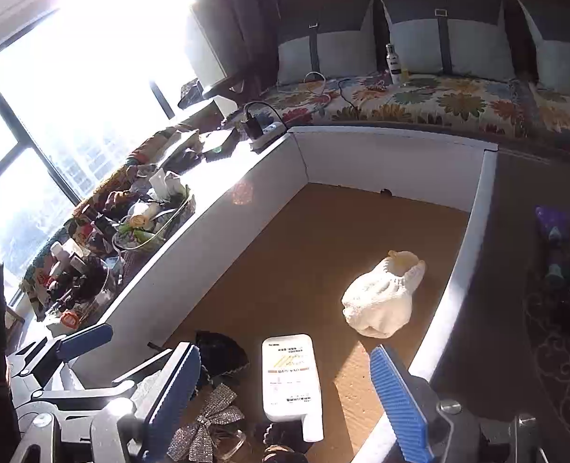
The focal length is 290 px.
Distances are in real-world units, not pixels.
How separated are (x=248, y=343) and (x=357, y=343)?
0.12m

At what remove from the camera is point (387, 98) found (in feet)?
2.90

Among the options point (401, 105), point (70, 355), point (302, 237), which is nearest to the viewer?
point (70, 355)

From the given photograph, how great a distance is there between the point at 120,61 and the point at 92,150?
104.0 centimetres

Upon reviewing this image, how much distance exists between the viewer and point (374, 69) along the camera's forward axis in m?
1.18

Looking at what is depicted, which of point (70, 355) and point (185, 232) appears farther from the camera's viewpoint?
point (185, 232)

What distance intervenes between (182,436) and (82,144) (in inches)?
129.74

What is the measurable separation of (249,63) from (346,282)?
1.63 m

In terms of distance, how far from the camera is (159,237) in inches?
24.25

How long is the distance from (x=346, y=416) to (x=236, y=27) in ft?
5.99

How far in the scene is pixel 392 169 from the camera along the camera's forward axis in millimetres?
374

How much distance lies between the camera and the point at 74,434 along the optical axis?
2.06 inches

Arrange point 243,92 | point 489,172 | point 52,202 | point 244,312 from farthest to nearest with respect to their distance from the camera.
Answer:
1. point 52,202
2. point 243,92
3. point 244,312
4. point 489,172

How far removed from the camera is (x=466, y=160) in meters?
0.29

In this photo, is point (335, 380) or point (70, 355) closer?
point (70, 355)

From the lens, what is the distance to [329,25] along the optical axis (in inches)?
45.49

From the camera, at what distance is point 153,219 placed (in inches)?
26.77

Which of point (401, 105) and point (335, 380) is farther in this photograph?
point (401, 105)

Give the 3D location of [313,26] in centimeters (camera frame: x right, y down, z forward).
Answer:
(14.2, -105.3, 120.3)

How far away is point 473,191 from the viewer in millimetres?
306

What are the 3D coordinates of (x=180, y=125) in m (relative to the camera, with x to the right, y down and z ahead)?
(-0.506, -0.537, 1.306)

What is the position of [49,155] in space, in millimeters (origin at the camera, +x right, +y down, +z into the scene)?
(-2424, -898, 2224)

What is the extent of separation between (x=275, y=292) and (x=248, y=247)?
10.5 cm
